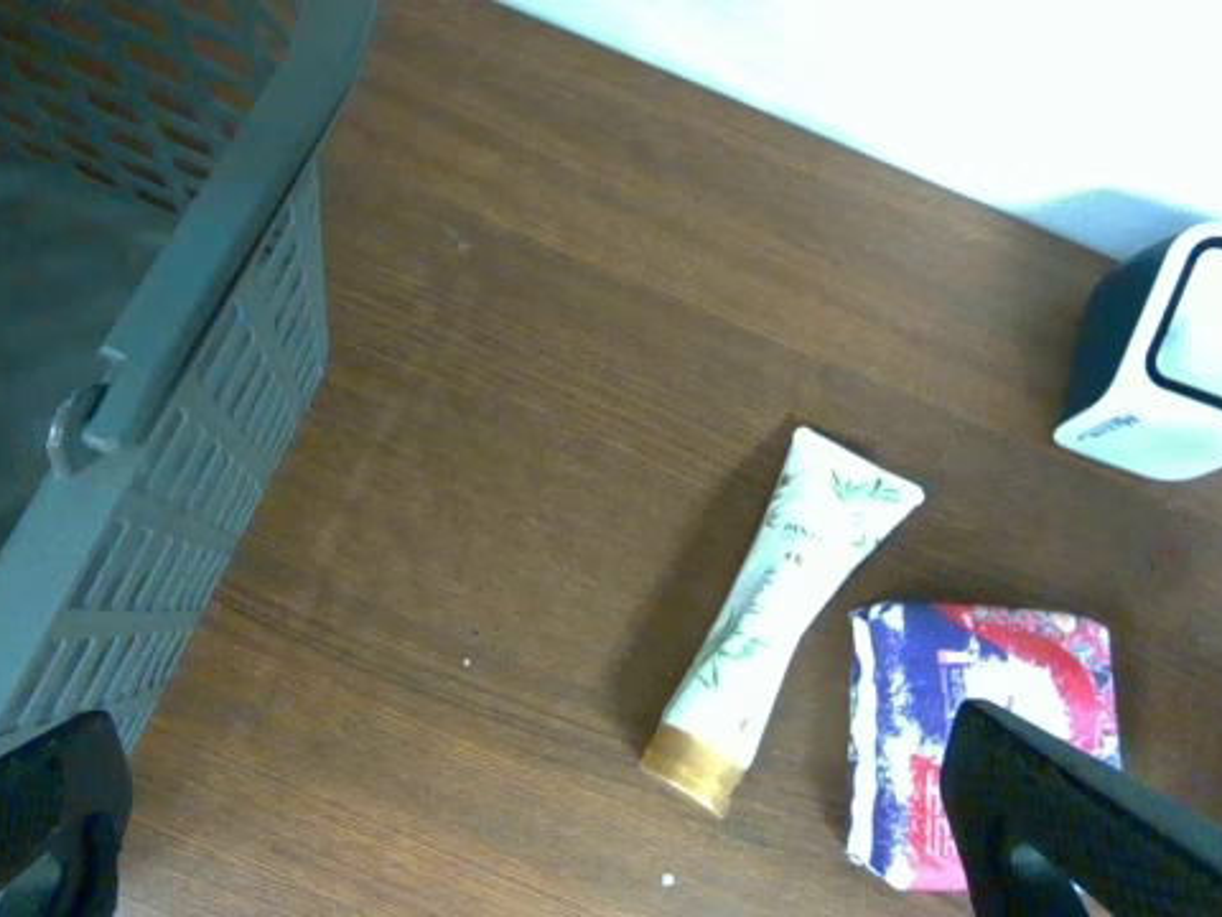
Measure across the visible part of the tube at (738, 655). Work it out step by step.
Real size ≈ 20.7 cm
Edge pixels: (661, 778), (863, 459)
Apparent size = √((863 − 661)² + (778 − 459)²) = 378 px
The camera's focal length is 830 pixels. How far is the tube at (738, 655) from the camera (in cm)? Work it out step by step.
Depth = focal length × real size ÷ apparent size = 830 × 20.7 ÷ 378 = 45.5 cm
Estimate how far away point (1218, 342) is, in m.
0.447
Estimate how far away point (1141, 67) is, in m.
0.423
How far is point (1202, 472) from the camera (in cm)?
48.0
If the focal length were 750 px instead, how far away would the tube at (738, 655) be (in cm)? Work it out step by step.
Depth = focal length × real size ÷ apparent size = 750 × 20.7 ÷ 378 = 41.1 cm
